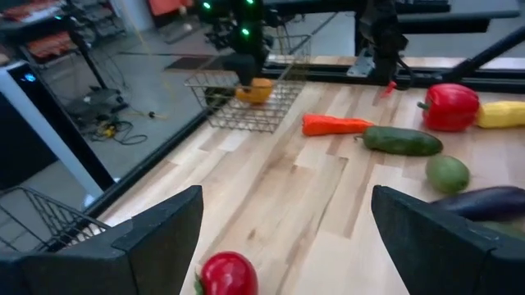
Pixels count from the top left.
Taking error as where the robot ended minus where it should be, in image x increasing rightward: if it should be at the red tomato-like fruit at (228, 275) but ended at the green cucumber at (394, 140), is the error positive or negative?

positive

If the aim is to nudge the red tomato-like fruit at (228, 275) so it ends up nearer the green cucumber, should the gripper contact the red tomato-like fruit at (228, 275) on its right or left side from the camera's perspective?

left

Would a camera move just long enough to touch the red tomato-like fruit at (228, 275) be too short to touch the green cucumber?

yes

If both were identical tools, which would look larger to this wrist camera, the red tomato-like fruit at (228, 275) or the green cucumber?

the red tomato-like fruit

